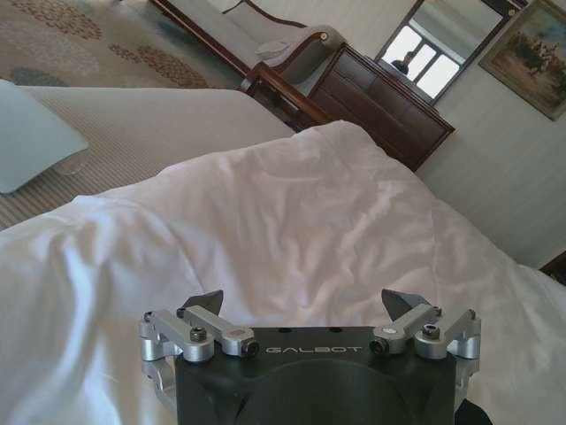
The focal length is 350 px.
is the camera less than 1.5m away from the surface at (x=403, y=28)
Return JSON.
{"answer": false}
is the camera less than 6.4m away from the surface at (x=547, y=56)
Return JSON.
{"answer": true}
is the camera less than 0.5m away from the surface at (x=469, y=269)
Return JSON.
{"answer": false}
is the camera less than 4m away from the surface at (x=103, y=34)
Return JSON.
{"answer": true}
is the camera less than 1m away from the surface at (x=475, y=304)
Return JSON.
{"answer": true}
